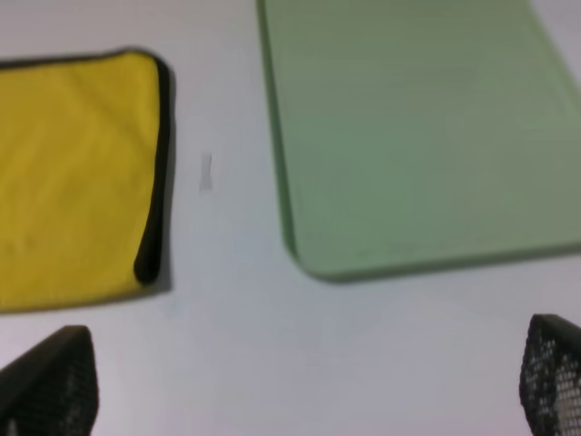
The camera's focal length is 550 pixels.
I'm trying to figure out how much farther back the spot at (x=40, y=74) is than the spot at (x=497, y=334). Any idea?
17.1 centimeters
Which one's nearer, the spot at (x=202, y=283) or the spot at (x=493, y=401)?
the spot at (x=493, y=401)
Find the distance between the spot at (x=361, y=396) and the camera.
35.9 centimeters
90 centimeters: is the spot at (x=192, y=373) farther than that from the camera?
nope
